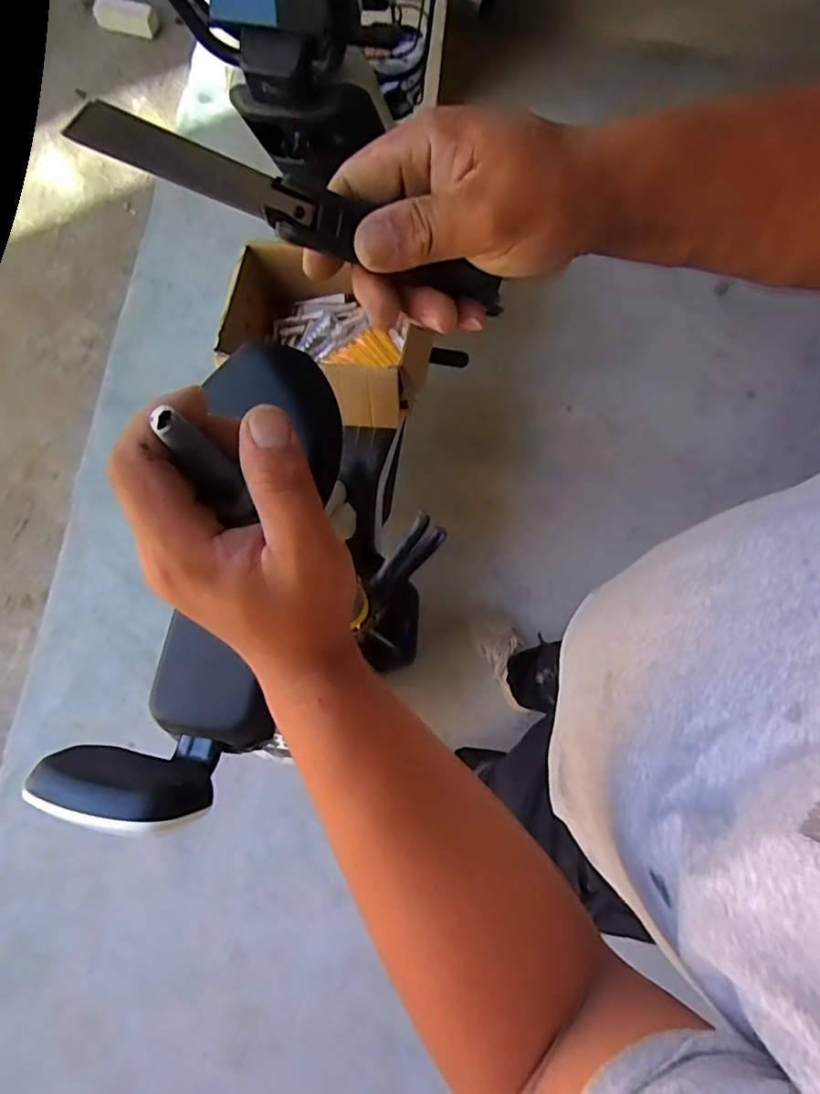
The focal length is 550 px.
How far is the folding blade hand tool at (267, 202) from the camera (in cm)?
26.4
